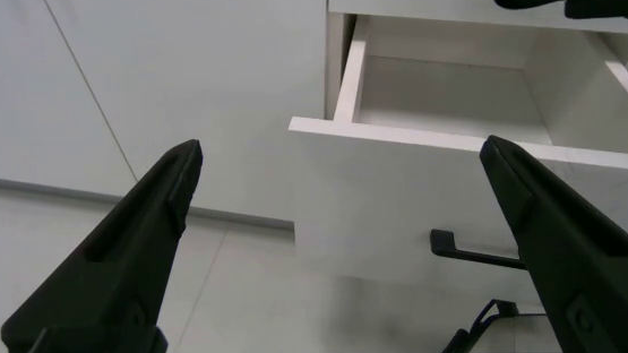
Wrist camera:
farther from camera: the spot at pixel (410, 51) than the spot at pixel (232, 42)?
yes
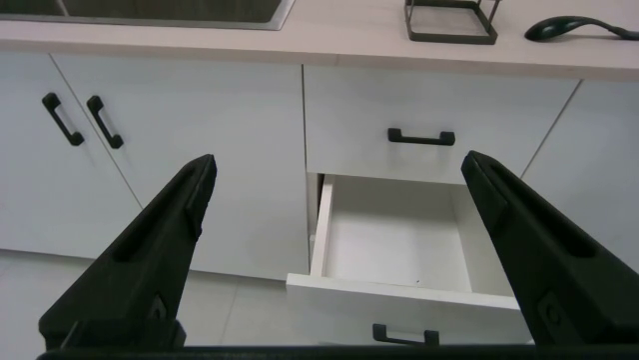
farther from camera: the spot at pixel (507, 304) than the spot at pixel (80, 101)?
no
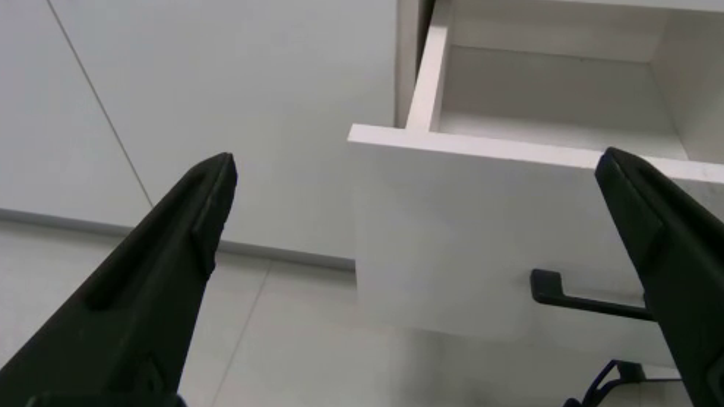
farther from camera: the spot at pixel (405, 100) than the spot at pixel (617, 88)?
no
